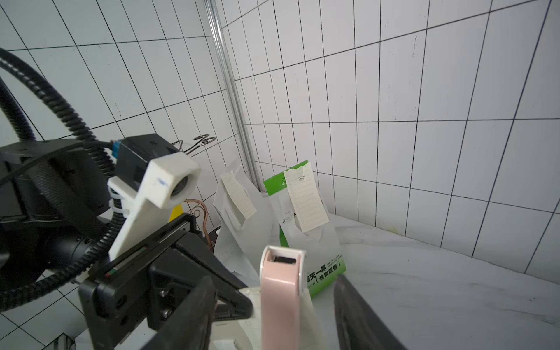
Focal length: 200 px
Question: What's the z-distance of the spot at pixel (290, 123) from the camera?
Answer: 0.661 m

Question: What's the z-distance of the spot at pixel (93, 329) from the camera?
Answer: 0.132 m

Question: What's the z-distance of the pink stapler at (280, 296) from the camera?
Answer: 0.119 m

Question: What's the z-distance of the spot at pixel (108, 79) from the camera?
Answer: 0.514 m

